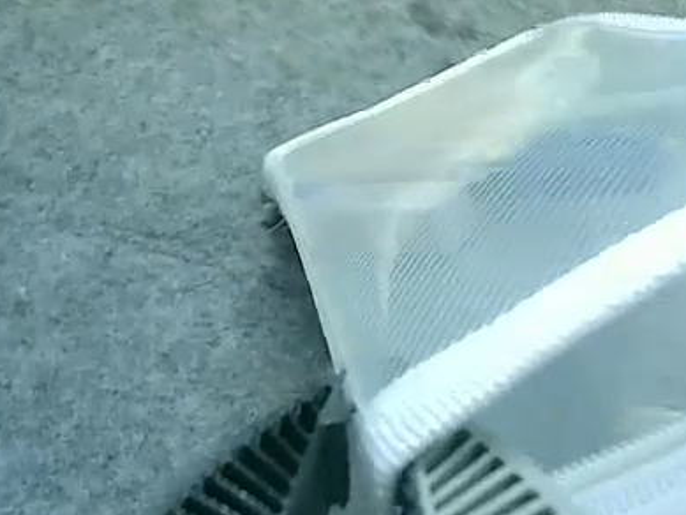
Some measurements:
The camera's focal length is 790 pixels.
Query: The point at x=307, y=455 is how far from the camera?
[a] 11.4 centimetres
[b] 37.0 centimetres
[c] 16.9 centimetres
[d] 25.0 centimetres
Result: a
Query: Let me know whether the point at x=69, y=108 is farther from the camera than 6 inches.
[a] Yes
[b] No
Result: a
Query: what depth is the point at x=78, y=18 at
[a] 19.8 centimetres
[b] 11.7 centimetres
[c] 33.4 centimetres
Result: c
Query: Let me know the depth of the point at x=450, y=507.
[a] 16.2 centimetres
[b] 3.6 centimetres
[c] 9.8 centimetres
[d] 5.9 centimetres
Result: c
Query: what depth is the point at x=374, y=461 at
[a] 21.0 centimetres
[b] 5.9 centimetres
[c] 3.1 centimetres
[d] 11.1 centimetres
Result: d
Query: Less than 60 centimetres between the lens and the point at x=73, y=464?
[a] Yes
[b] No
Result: a
